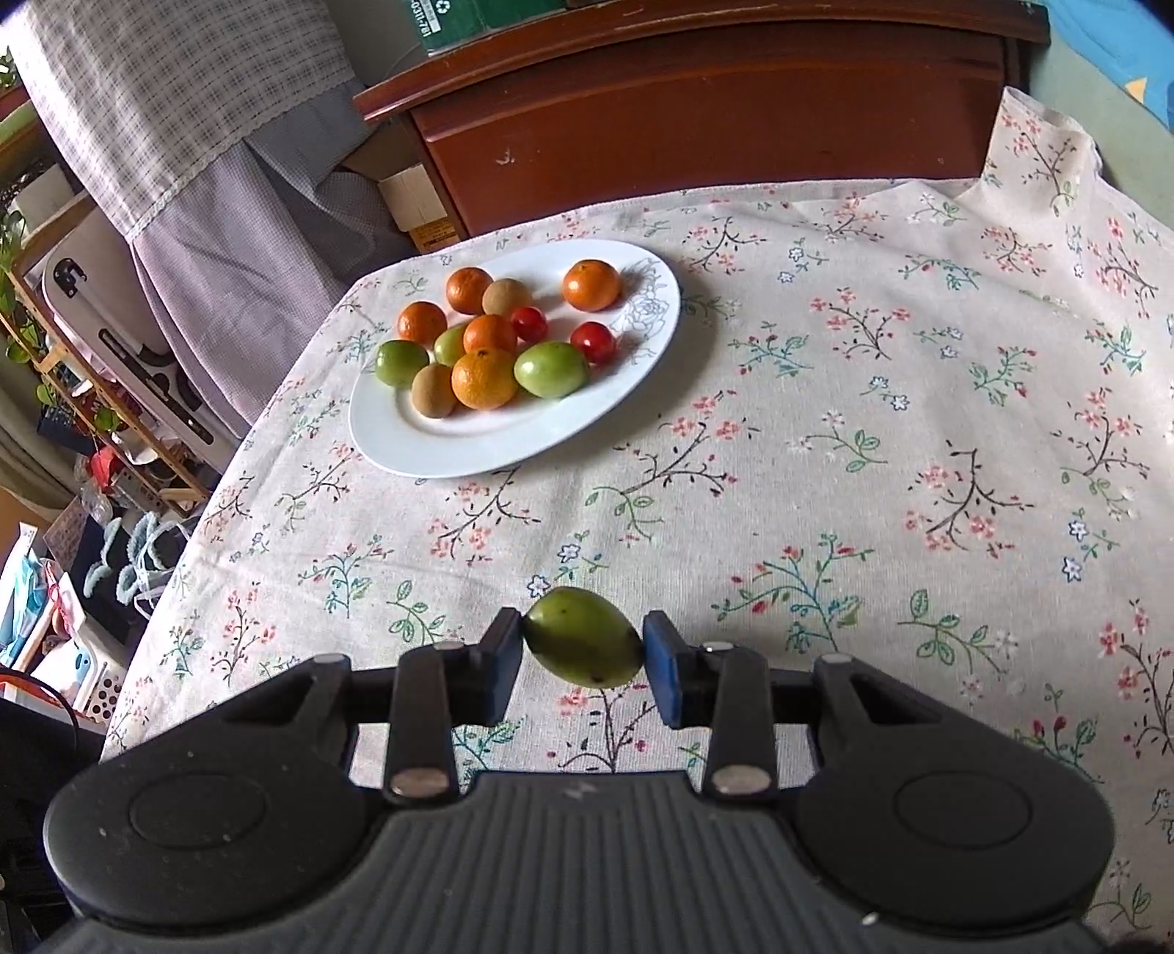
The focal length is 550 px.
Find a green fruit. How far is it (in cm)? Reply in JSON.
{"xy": [582, 646], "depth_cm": 13.6}
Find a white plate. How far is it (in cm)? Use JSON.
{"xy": [469, 448], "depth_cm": 26.2}
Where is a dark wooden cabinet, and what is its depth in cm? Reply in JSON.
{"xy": [698, 96], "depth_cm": 28.8}
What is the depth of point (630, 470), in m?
0.237
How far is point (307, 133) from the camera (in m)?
0.469
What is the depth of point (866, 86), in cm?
24.5
